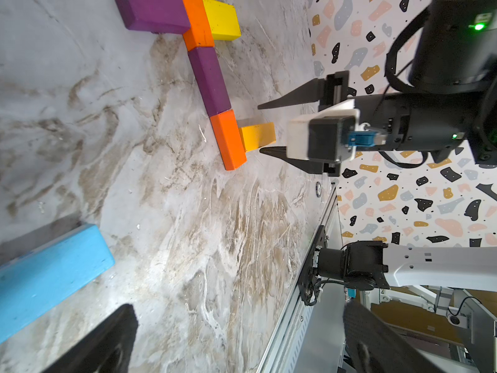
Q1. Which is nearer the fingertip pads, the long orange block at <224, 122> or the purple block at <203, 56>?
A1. the long orange block

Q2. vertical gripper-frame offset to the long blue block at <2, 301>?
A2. 0.2 cm up

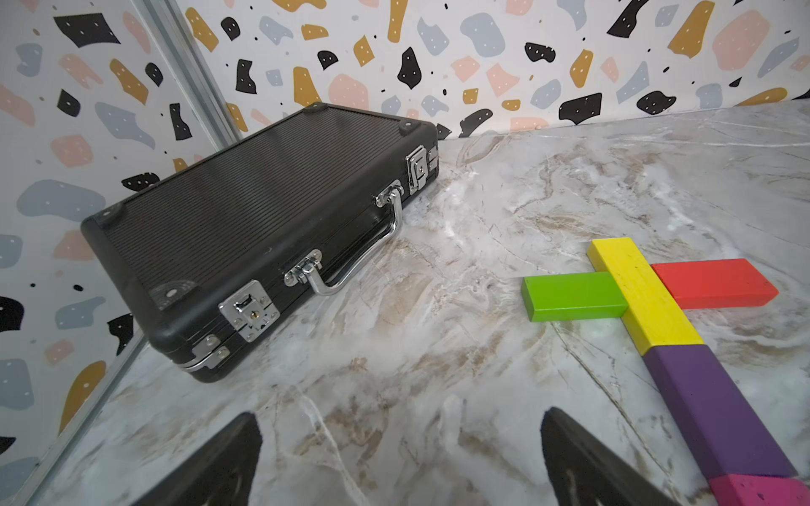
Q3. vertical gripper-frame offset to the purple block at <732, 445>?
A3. 4.3 cm down

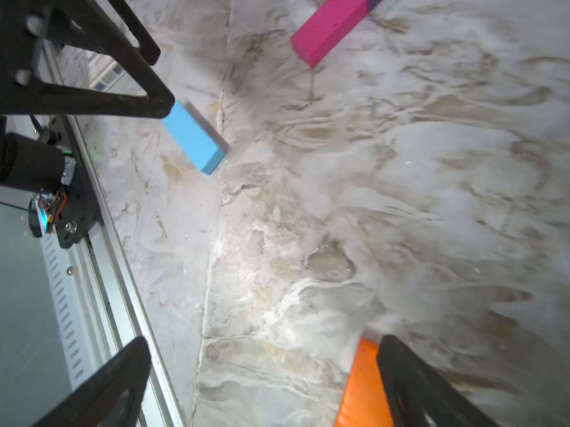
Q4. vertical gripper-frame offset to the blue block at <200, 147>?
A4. 3.6 cm up

